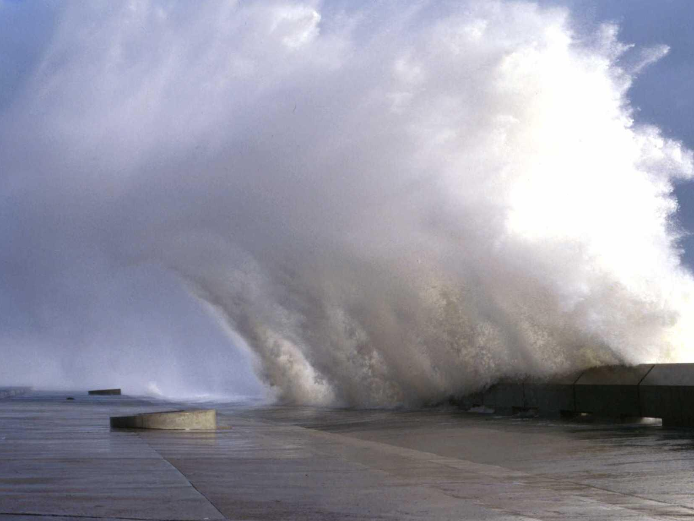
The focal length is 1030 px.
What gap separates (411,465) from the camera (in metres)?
9.73

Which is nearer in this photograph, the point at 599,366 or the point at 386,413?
the point at 599,366

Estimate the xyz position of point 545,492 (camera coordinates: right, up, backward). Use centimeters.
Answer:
(153, -179, -797)

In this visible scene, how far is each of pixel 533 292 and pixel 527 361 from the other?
1.30m

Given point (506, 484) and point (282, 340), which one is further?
point (282, 340)

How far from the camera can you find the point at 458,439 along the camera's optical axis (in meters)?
13.3

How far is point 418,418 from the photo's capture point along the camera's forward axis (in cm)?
1844

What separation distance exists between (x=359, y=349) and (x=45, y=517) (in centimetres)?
1896

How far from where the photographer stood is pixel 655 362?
1692 centimetres

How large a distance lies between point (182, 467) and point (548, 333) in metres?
10.4

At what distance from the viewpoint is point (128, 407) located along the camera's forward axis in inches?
874

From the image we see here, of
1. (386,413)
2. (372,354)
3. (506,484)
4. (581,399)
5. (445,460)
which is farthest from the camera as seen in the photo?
(372,354)

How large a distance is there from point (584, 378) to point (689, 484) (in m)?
7.99

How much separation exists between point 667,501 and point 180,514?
3534 millimetres

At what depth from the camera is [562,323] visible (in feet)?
58.8

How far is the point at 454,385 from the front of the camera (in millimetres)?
20850

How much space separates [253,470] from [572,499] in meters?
2.87

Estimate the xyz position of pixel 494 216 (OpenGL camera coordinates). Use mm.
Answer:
(2775, 819, -19468)

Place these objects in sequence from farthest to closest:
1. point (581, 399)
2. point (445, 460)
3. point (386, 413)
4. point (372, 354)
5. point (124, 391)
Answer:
point (124, 391)
point (372, 354)
point (386, 413)
point (581, 399)
point (445, 460)

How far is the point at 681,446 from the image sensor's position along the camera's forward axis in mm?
11308

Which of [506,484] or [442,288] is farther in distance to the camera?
[442,288]

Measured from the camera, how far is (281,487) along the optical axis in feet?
25.6

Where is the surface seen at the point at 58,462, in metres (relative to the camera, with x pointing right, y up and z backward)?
(-2.57, -1.80, -9.22)
